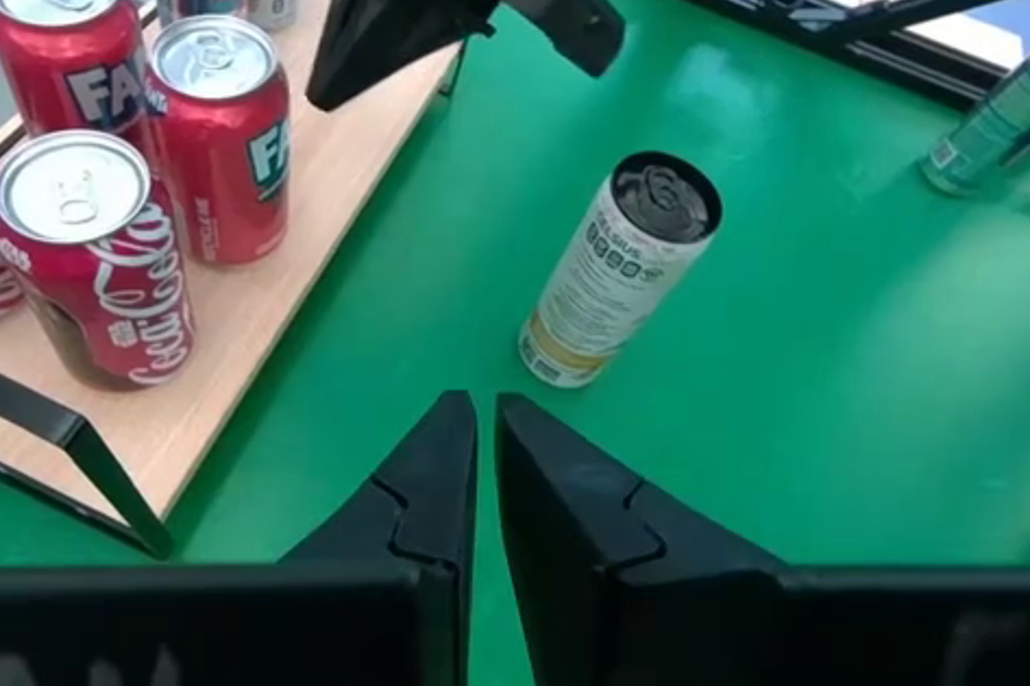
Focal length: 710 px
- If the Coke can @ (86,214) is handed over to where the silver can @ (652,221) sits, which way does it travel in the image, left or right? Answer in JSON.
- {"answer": "right"}
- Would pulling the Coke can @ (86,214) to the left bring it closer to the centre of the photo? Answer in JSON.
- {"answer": "no"}
